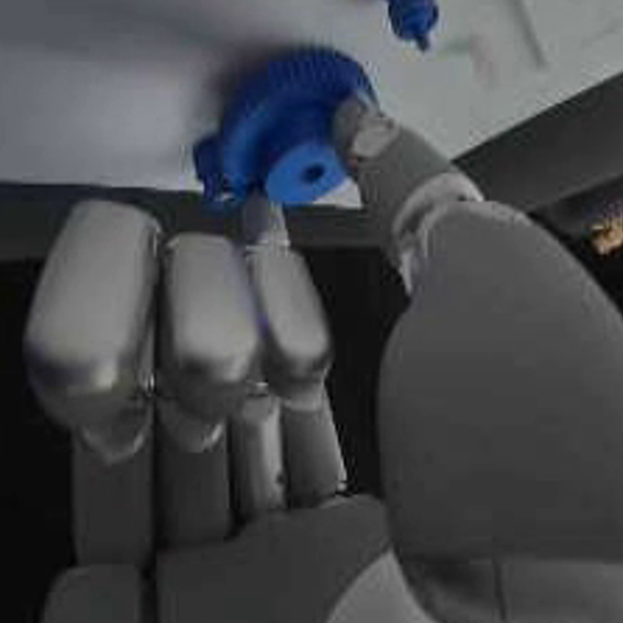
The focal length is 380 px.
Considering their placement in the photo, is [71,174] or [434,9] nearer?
[434,9]

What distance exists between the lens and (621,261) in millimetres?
1986

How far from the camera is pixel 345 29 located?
0.10m

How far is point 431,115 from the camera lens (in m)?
0.17

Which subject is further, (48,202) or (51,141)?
(48,202)

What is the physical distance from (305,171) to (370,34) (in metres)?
0.04

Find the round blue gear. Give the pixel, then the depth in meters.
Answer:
(280, 135), 0.117 meters

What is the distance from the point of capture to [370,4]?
0.316 feet

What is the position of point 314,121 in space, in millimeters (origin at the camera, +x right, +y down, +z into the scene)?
(0, -49, 115)

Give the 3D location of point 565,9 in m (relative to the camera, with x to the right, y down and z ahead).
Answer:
(0.086, -0.083, 0.094)

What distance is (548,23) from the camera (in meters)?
0.10

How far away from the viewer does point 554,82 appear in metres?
0.15

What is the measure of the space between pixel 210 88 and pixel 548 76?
0.524ft

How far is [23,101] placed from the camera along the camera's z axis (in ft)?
0.30

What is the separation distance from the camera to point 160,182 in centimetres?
16.9

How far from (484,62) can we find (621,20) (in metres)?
0.07

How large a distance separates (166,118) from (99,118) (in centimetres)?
2.4
